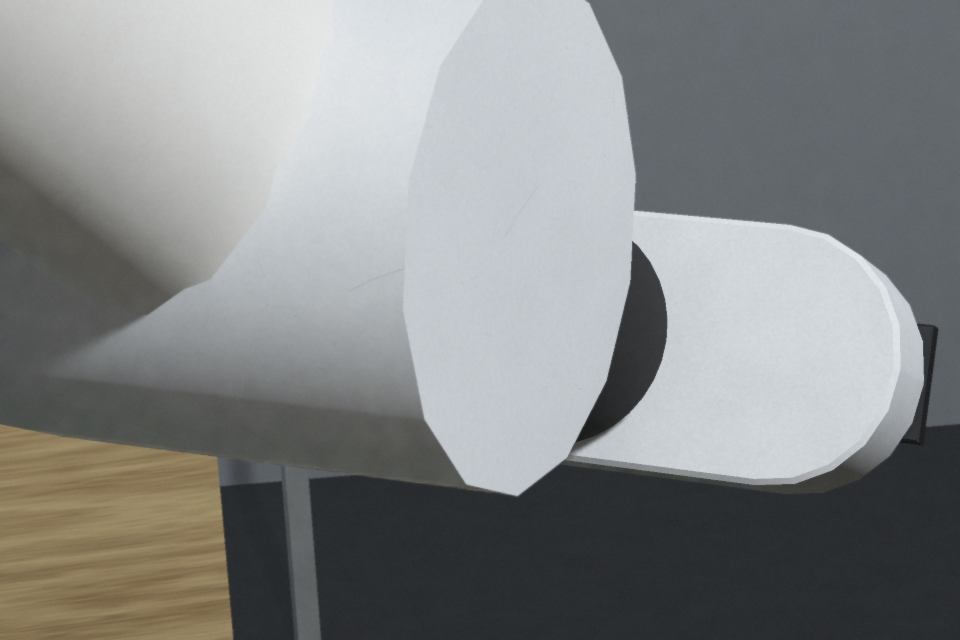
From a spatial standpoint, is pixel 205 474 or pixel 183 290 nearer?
pixel 183 290

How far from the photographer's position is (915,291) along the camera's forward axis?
13.473ft

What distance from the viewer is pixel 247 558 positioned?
148.02 inches

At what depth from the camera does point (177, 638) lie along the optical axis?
923mm

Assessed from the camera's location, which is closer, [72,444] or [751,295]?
[751,295]

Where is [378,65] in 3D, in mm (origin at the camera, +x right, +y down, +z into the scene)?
(-13, -33, 314)

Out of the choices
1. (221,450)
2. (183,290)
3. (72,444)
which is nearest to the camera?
(183,290)

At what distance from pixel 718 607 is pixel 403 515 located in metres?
0.629

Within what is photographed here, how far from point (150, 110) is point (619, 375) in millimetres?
160

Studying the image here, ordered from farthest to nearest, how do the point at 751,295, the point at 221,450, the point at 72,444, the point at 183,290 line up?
the point at 72,444 → the point at 751,295 → the point at 221,450 → the point at 183,290

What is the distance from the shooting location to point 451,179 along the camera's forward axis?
316mm

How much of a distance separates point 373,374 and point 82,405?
5.3 centimetres

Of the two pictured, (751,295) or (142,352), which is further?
(751,295)

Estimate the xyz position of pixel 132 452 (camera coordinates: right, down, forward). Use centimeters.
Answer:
(-12.7, 4.9, 90.0)

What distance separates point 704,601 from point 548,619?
0.746 ft

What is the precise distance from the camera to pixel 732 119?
3.993 metres

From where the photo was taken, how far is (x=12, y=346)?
342 mm

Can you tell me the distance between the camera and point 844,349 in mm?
448

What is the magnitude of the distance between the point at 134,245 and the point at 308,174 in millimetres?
24

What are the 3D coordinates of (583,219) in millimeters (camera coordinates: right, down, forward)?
(15, -14, 353)

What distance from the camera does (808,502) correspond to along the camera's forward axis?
12.671 ft

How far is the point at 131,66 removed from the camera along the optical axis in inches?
11.57
